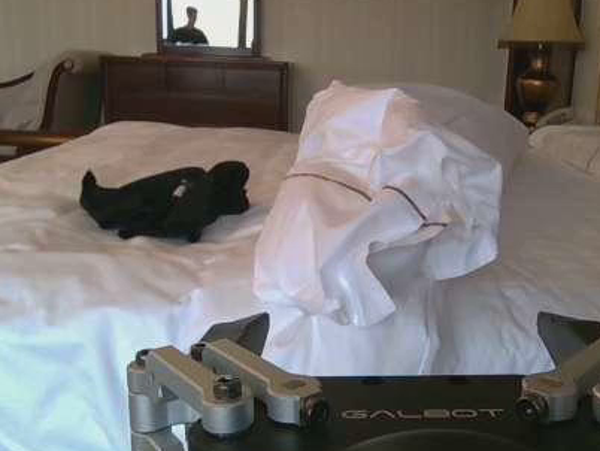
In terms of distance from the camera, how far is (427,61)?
412.3 centimetres

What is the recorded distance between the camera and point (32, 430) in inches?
29.04

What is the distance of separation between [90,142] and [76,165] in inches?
16.20

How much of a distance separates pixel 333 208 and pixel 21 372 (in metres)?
0.406

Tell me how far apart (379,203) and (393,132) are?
0.503 feet

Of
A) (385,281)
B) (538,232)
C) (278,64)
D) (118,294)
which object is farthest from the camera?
(278,64)

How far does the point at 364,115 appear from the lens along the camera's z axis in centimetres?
86.3

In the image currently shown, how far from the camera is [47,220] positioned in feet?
3.287

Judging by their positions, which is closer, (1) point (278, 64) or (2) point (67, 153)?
(2) point (67, 153)

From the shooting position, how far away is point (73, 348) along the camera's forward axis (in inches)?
28.49

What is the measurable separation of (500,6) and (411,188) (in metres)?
3.891

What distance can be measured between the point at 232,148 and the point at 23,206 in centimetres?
80.7

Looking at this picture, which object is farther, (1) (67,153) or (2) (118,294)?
(1) (67,153)

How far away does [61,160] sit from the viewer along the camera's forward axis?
5.152 feet

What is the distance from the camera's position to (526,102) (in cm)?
292.3

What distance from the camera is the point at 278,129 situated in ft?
12.593

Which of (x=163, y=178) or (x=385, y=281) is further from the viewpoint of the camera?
(x=163, y=178)

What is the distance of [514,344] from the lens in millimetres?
749

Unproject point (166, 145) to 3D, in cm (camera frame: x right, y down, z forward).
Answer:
(-39.0, -23.9, 178.7)

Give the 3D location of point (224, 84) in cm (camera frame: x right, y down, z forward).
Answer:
(-47.2, -90.3, 377.8)

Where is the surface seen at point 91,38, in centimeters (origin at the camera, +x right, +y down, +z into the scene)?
(-143.5, -130.9, 419.8)

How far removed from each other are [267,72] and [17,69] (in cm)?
184.1

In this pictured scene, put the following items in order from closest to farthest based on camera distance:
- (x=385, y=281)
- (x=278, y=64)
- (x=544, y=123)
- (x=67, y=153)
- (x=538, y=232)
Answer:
(x=385, y=281) < (x=538, y=232) < (x=67, y=153) < (x=544, y=123) < (x=278, y=64)
